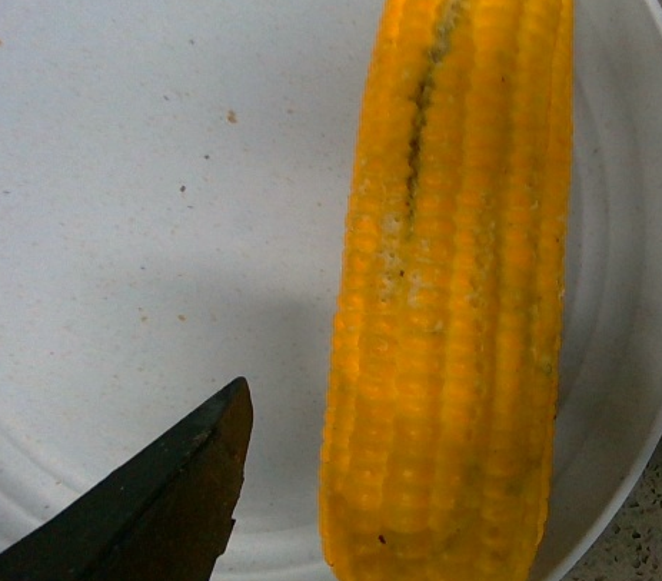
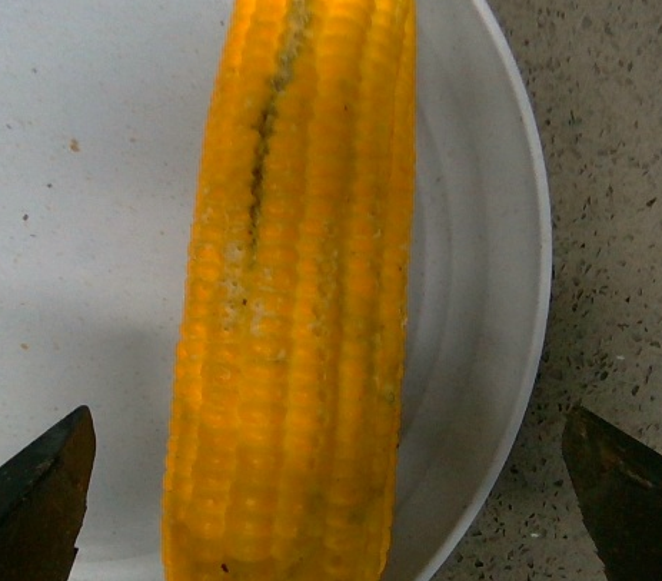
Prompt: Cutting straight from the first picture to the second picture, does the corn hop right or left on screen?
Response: left

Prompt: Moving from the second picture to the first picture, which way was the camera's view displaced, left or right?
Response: left

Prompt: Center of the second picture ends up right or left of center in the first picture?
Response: right

